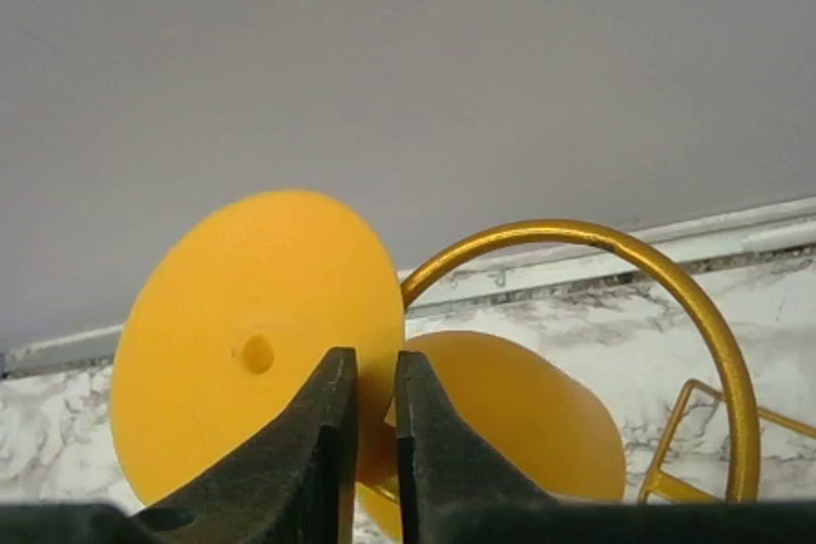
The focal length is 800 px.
In the gripper's forward direction, the gap from the tips to the orange disc near column 269, row 289 measures 1.9 cm.
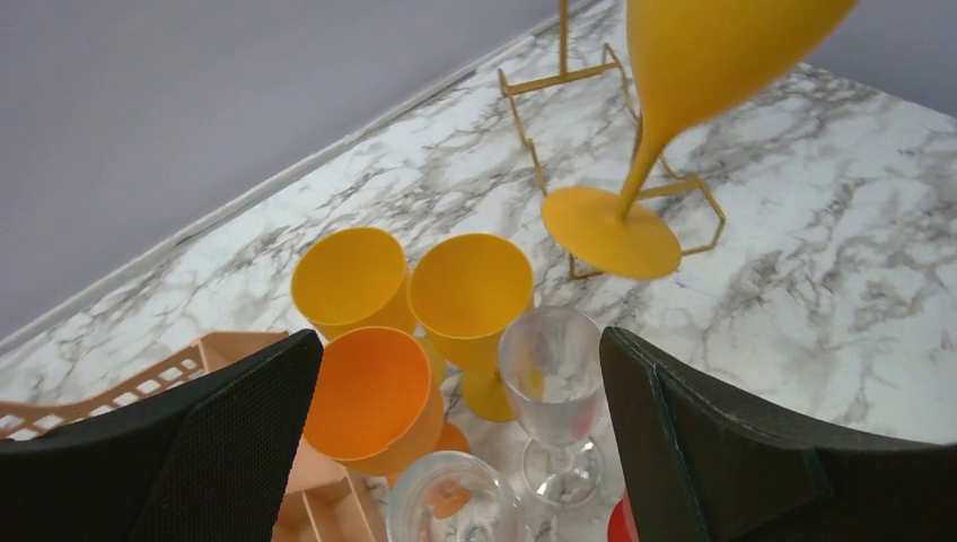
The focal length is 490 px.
In the gripper's forward direction, the gap from the tips to the peach organizer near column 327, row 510 measures 2.5 cm.
